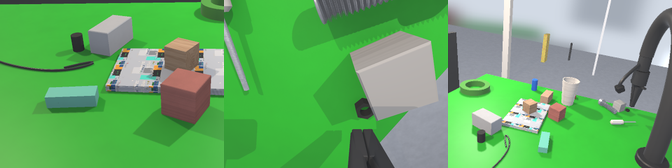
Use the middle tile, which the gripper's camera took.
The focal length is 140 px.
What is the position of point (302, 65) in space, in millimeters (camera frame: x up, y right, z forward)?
(15, -27, 110)

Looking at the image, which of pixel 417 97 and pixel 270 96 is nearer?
pixel 417 97

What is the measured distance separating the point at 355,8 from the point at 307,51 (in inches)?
1.84

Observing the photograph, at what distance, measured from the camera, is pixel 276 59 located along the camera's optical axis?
0.108m

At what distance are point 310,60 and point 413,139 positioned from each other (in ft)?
4.175

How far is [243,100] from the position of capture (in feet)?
0.413

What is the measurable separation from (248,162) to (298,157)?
0.063 metres

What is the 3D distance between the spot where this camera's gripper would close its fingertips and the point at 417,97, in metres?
0.052

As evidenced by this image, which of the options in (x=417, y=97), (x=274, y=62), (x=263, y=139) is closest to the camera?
(x=417, y=97)

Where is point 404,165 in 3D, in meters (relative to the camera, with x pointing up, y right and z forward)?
(-0.744, 0.628, 1.267)

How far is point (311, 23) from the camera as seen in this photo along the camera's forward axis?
95mm

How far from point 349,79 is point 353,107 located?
0.030 metres

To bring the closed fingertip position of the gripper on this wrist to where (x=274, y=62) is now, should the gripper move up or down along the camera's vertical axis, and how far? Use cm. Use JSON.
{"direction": "up", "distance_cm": 5.8}

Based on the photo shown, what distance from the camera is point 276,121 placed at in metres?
0.137

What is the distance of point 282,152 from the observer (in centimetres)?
16.0

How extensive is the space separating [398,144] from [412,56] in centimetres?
127.3

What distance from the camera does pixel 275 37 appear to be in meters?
0.100

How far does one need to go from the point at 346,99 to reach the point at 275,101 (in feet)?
0.213

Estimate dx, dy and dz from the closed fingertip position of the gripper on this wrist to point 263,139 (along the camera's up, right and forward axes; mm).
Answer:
(-19, -99, 41)

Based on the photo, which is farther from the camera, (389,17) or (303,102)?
(303,102)

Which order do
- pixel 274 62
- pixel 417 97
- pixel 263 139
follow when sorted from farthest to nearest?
pixel 263 139
pixel 274 62
pixel 417 97

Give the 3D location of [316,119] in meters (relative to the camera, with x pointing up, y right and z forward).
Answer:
(-0.035, -0.019, 0.136)

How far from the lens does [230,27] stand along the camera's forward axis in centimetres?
9.7

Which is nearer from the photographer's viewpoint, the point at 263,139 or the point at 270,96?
the point at 270,96

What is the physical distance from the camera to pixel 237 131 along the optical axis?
0.144 meters

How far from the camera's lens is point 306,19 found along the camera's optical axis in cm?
9.4

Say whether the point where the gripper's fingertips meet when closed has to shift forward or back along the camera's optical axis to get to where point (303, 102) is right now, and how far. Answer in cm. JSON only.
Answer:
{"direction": "forward", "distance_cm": 1.8}
